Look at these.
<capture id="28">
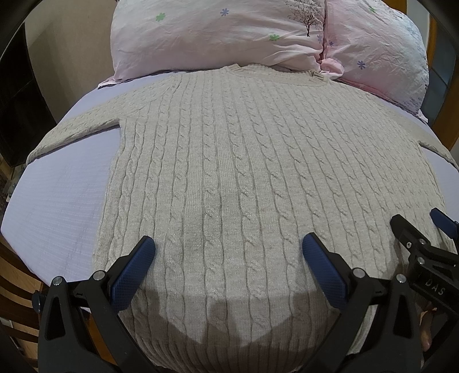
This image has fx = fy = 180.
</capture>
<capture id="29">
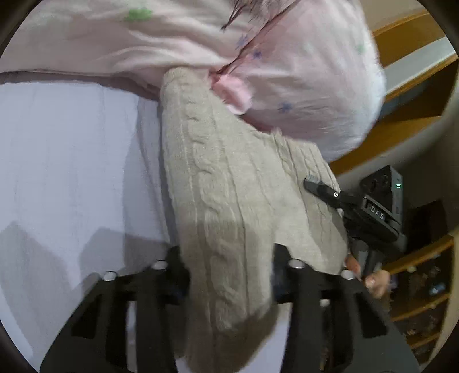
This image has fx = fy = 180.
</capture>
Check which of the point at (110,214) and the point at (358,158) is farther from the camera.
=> The point at (358,158).
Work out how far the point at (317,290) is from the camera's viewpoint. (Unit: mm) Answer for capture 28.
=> Around 100 mm.
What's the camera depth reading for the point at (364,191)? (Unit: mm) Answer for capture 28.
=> Around 140 mm.
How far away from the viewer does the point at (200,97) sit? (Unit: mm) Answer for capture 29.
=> Around 130 mm.
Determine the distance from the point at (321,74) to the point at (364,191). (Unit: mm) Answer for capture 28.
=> Around 305 mm.
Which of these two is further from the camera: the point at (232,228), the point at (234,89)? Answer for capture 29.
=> The point at (234,89).
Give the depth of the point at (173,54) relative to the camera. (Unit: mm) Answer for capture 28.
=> Around 286 mm.
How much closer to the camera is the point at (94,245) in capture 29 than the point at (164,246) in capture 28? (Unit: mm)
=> 37 mm.
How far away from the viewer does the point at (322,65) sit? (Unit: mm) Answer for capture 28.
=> Around 306 mm.
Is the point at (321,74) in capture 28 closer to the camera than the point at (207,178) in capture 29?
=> No.
